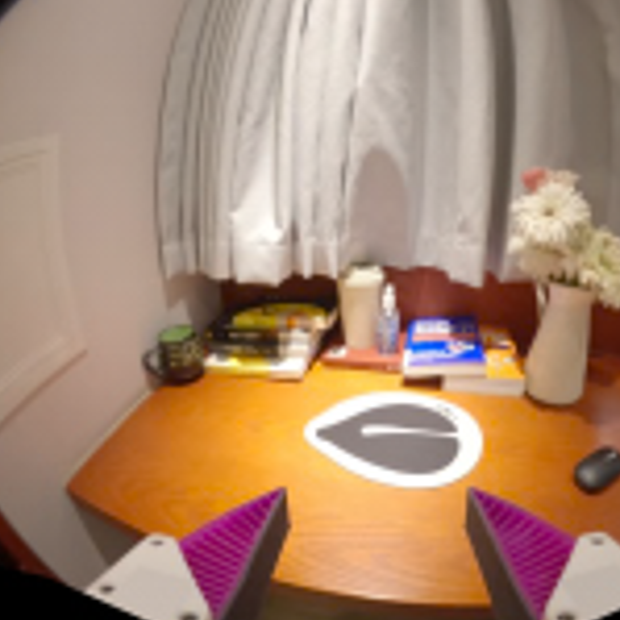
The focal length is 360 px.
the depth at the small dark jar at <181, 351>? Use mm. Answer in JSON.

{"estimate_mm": 666}

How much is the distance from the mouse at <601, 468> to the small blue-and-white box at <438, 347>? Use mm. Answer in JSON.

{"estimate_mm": 367}

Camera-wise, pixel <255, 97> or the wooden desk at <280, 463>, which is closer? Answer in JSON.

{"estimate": "wooden desk at <280, 463>"}

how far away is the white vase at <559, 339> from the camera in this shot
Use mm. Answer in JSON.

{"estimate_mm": 496}

